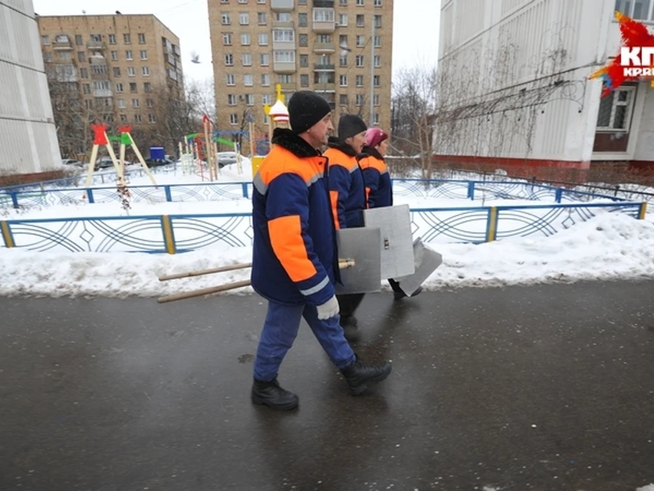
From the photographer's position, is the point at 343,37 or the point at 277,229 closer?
the point at 277,229

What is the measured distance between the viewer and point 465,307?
3875 mm

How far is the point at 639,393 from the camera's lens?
8.20 ft

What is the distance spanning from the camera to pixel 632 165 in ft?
48.3

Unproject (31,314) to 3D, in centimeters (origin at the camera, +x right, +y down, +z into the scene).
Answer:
(-305, 72, 395)

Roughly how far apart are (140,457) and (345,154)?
2.40 meters

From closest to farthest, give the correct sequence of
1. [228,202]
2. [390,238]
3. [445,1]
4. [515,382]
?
[515,382], [390,238], [228,202], [445,1]

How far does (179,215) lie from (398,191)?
29.4ft

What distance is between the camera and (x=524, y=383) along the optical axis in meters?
2.64

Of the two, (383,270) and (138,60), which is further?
(138,60)

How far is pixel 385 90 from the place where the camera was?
41688mm

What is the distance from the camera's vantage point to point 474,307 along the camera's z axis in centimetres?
387

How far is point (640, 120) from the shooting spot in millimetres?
14392

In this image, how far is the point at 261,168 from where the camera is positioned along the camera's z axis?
6.71 feet

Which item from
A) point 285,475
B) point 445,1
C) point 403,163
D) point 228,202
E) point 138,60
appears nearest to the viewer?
point 285,475

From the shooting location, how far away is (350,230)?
263 centimetres

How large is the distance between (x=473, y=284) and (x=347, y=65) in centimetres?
4176

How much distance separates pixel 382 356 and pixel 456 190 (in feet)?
36.0

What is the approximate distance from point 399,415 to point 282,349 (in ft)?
2.76

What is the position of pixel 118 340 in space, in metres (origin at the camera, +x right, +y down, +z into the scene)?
(-1.86, 0.84, 3.41)

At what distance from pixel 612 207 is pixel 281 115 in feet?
32.3

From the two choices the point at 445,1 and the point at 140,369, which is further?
the point at 445,1

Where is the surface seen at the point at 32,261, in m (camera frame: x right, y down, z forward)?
(-3.88, 0.22, 5.05)
